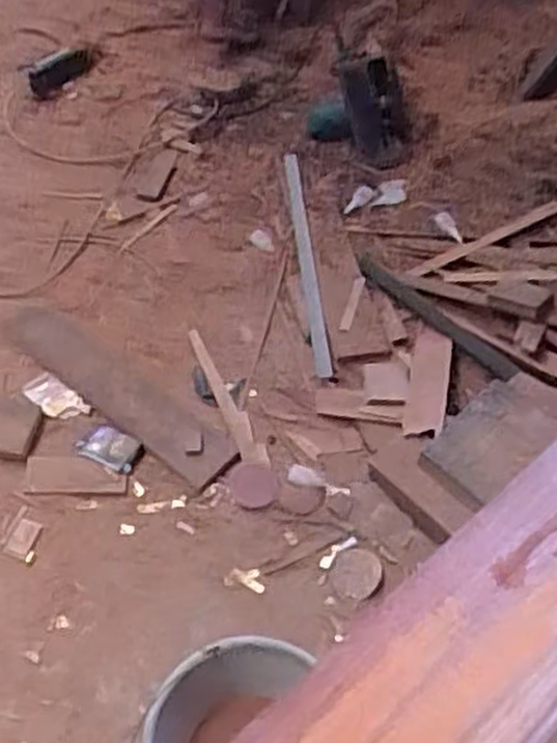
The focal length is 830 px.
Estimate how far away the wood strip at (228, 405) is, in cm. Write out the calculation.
Edge pixels: (195, 328), (255, 461)
Actual size ≈ 28.1 cm
Size in pixels = √((255 - 195)² + (461 - 328)²) = 146 px
Depth = focal length × actual size / size in pixels = 830 × 28.1 / 146 = 159.7 cm
